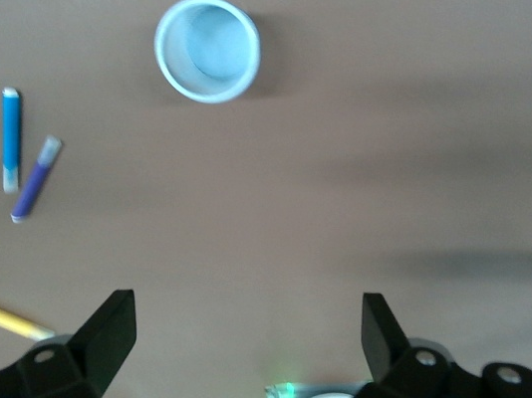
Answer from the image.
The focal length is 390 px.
the pale blue cup camera range: 43 cm
the blue marker camera range: 47 cm
the purple pen camera range: 49 cm
fingertip line-up move for the blue marker: left by 31 cm and up by 5 cm
alignment offset from the gripper's centerline to the pale blue cup: left by 7 cm and up by 15 cm
